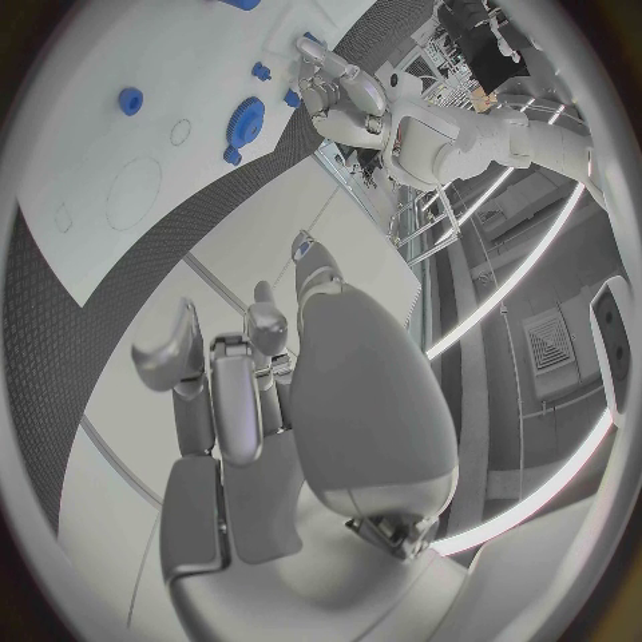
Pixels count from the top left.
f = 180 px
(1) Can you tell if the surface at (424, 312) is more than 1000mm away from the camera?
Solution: yes
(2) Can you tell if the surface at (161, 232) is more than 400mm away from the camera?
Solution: no
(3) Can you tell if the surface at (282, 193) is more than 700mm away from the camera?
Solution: yes
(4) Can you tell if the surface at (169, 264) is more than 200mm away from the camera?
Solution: yes
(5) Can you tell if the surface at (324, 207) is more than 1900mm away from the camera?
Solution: no
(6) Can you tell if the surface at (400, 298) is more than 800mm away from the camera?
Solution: yes
